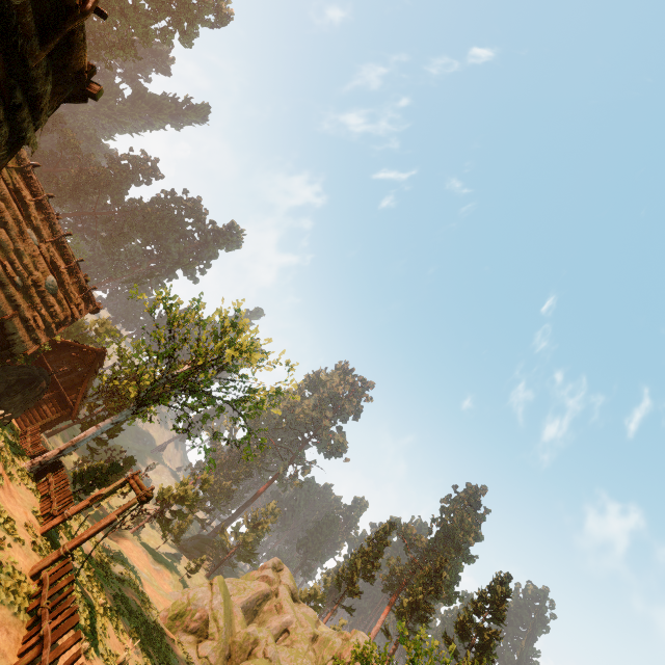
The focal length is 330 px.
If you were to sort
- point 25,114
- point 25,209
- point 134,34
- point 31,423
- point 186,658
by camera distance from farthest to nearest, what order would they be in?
point 134,34 → point 31,423 → point 186,658 → point 25,209 → point 25,114

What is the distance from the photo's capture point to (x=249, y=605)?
37.8 meters

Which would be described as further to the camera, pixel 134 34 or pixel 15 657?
pixel 134 34

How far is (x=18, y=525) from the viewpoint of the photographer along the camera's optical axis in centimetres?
1197

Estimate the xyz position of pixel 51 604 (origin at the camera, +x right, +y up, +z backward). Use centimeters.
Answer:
(-768, -742, -909)

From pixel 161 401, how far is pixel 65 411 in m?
15.8

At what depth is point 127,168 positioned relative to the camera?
71.3m

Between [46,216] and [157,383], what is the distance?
12030 millimetres

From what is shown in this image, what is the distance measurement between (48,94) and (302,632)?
47.6 m

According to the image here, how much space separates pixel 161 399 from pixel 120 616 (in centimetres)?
1100

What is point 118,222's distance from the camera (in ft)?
233

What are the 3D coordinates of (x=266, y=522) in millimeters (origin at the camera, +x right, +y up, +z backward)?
(-12564, -36108, -63312)

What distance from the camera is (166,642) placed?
24.1m

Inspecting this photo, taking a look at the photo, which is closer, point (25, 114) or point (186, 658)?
point (25, 114)

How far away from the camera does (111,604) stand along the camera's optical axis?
682 inches

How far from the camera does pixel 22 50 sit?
15.4 ft

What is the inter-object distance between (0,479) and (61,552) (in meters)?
4.73

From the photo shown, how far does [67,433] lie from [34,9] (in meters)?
79.2

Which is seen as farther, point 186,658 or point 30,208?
point 186,658

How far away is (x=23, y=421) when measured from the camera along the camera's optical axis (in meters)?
27.7

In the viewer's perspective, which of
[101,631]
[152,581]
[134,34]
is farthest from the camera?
[134,34]

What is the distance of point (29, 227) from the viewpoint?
18984 mm

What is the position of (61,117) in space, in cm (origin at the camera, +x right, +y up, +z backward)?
(-5068, 4017, -6225)
